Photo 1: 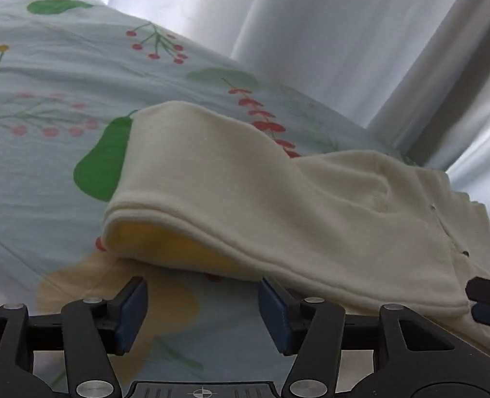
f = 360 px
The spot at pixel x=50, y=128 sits nine inches from the camera.
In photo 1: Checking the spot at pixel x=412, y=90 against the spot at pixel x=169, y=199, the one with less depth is the spot at pixel x=169, y=199.
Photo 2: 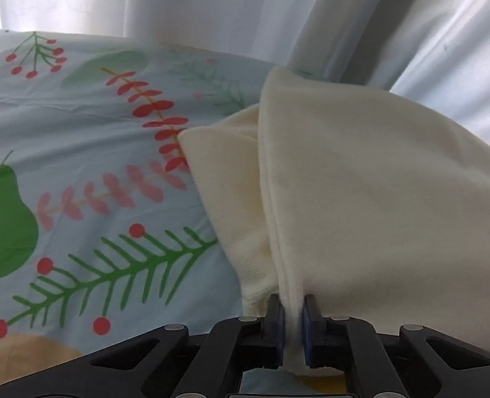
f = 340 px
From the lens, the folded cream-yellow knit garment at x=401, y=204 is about nine inches away.
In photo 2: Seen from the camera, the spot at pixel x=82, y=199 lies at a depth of eight inches.
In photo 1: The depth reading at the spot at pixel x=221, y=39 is seventeen inches.
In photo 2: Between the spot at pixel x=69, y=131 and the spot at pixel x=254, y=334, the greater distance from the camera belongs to the spot at pixel x=69, y=131.
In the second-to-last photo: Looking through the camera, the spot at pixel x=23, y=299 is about six inches away.
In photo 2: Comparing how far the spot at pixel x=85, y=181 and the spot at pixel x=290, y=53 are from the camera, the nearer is the spot at pixel x=85, y=181.
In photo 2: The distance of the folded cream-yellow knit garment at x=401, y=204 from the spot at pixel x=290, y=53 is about nine inches.
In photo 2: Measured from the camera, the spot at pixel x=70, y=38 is twelve inches away.
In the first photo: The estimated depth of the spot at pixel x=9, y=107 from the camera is nine inches.
